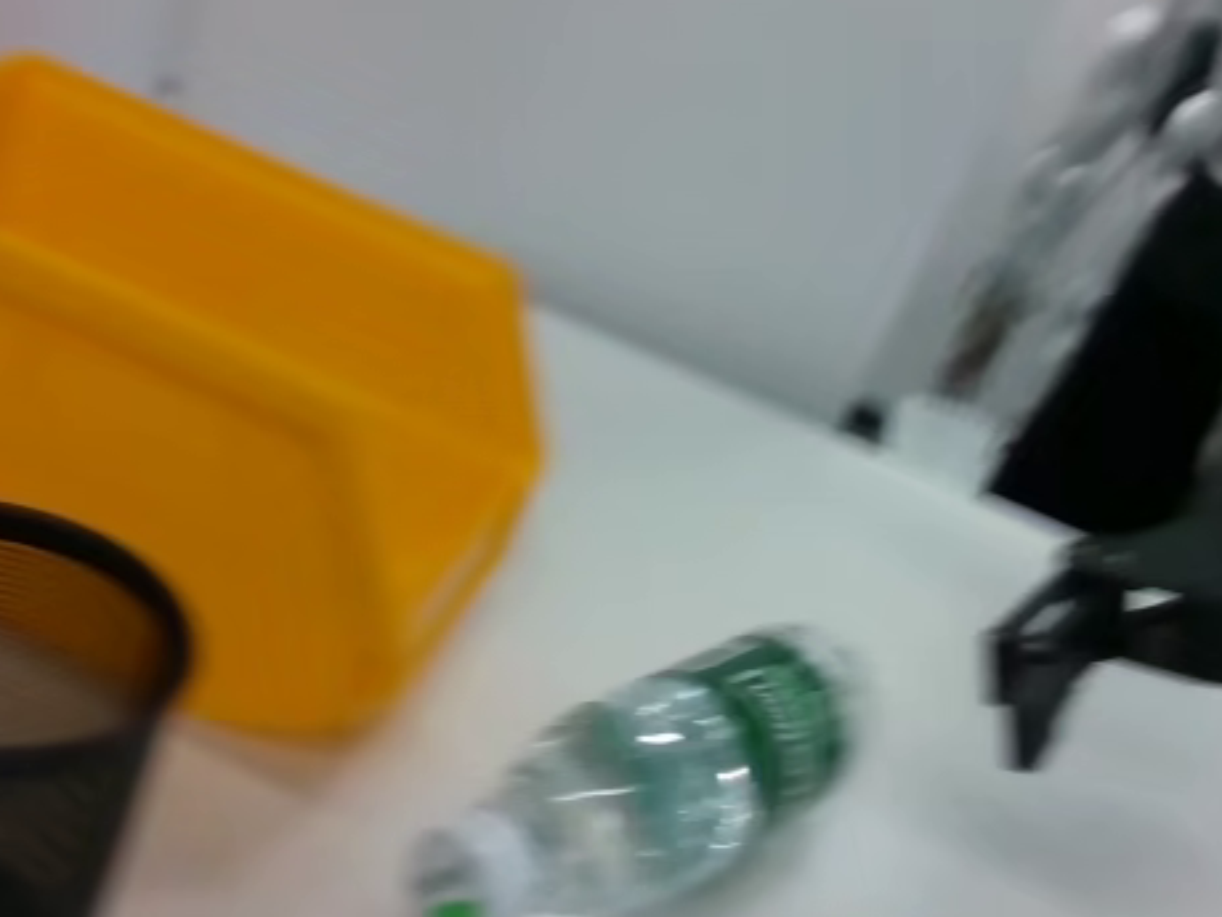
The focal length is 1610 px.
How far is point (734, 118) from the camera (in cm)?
81.0
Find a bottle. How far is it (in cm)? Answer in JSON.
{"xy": [654, 788], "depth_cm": 43.6}
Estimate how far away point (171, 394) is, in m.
0.42
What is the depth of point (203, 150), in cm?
53.2
